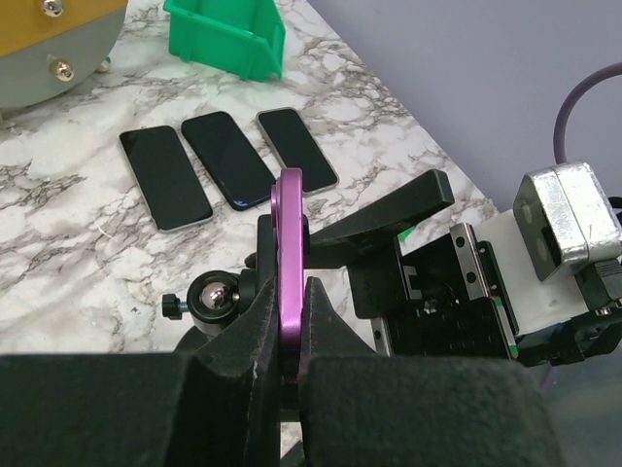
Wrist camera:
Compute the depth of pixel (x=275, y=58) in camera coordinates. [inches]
23 inches.
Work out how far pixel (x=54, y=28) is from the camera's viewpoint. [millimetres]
385 millimetres.
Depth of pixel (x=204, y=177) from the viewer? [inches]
19 inches.
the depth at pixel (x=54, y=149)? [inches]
17 inches.
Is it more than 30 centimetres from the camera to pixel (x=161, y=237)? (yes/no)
Yes.
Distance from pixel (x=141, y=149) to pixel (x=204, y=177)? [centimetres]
8 centimetres.
